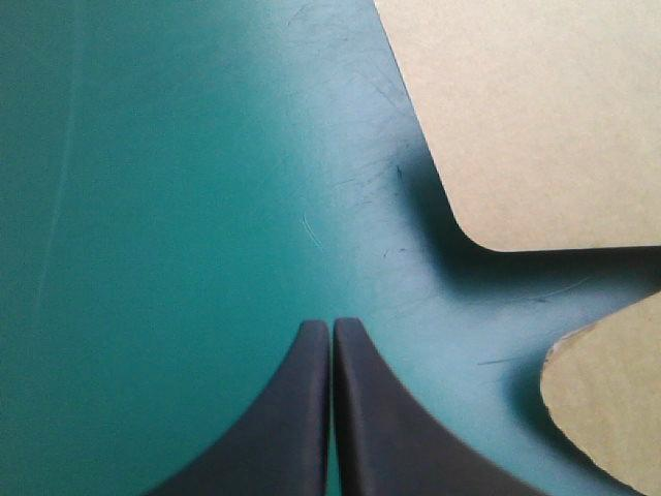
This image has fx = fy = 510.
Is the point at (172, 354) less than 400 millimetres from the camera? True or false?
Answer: true
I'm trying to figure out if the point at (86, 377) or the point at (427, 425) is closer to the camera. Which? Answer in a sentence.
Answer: Of the point at (86, 377) and the point at (427, 425), nearest the camera position is the point at (427, 425).
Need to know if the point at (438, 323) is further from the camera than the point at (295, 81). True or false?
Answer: false
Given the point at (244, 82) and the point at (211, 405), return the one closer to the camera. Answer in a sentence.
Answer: Comparing how far the point at (244, 82) and the point at (211, 405) are from the camera, the nearer is the point at (211, 405).
